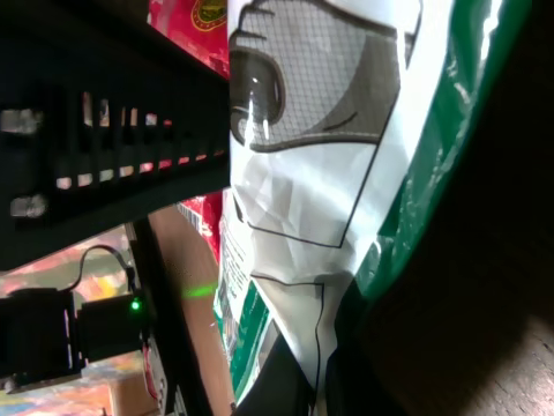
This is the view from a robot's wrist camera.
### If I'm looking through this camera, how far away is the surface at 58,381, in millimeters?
376 millimeters

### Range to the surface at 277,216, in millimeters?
88 millimeters

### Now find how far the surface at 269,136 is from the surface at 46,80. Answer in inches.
1.8 inches

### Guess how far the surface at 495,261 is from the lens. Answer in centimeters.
8.8 centimeters

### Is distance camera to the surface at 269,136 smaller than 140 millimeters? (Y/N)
Y

